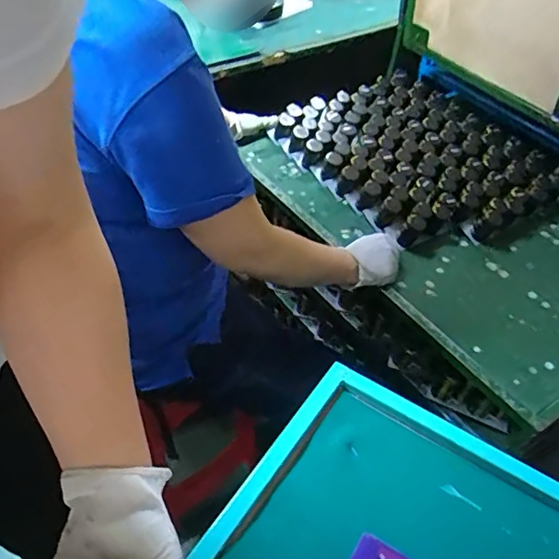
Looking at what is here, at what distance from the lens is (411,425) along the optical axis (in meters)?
0.540

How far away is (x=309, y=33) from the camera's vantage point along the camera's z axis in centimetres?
136.5

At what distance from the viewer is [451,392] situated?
0.861 metres

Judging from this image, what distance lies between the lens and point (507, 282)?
957 millimetres

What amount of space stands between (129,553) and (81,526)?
0.039 metres

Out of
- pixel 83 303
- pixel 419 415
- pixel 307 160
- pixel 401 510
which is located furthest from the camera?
pixel 307 160

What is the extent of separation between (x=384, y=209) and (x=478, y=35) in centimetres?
45.8

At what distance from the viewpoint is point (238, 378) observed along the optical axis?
85.2cm

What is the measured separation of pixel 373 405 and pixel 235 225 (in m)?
0.280

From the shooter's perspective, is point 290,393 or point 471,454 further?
point 290,393

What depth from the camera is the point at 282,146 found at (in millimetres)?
1167

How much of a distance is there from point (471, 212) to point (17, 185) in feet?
3.005

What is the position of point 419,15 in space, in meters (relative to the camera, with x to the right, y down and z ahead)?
(0.313, -0.582, 1.258)

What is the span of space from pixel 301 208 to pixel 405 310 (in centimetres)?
31.2

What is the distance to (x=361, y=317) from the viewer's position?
99.4 centimetres

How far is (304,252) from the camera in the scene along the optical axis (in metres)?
0.744

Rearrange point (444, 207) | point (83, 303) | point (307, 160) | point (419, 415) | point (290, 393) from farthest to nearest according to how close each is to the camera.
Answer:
point (307, 160) > point (444, 207) > point (290, 393) > point (419, 415) > point (83, 303)

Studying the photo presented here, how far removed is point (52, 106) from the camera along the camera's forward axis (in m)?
0.290

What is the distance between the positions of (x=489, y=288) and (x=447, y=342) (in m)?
0.198

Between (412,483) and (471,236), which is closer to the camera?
(412,483)

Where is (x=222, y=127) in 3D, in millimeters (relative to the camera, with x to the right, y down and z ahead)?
(-64, -165, 601)

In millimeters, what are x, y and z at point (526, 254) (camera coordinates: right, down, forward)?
(478, -42, 1029)

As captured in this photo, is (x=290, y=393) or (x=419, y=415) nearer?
(x=419, y=415)
